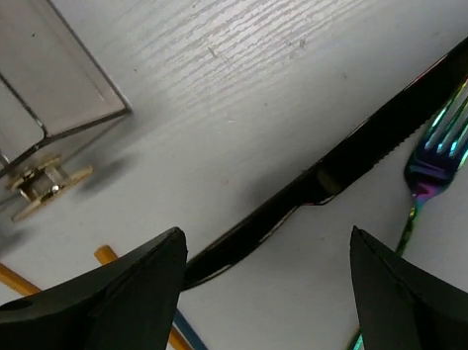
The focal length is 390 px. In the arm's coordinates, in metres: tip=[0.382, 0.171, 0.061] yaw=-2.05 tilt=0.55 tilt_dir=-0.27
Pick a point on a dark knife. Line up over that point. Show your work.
Dark knife: pixel (415, 105)
Where the gripper would land: (284, 195)
Error right in the picture: about 0.058 m
Error up in the picture: about 0.046 m
Picture right, in the arm's axes = (cos(yaw), sin(yaw)) = (cos(-2.05), sin(-2.05)) = (-0.461, -0.887)
Picture up, in the arm's axes = (-sin(yaw), cos(yaw)) = (0.887, -0.461)
Move = error right * picture right + error up * picture up = 0.058 * (-0.461, -0.887) + 0.046 * (0.887, -0.461) = (0.014, -0.073) m
Target = tip + move = (0.382, 0.171) + (0.014, -0.073) = (0.396, 0.098) m
Length of the move = sqrt(0.014^2 + (-0.073)^2) = 0.074 m
Lined up already (within 0.02 m)? 0.074 >= 0.02, so no
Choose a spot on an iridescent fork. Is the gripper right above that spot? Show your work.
Iridescent fork: pixel (447, 140)
Where the gripper would land: (284, 195)
Error right in the picture: about 0.075 m
Error up in the picture: about 0.030 m
Picture right, in the arm's axes = (cos(yaw), sin(yaw)) = (cos(-2.05), sin(-2.05)) = (-0.461, -0.887)
Picture up, in the arm's axes = (-sin(yaw), cos(yaw)) = (0.887, -0.461)
Move = error right * picture right + error up * picture up = 0.075 * (-0.461, -0.887) + 0.030 * (0.887, -0.461) = (-0.008, -0.080) m
Target = tip + move = (0.382, 0.171) + (-0.008, -0.080) = (0.374, 0.091) m
Length of the move = sqrt((-0.008)^2 + (-0.080)^2) = 0.080 m
Lined up (within 0.02 m)? 0.080 >= 0.02, so no
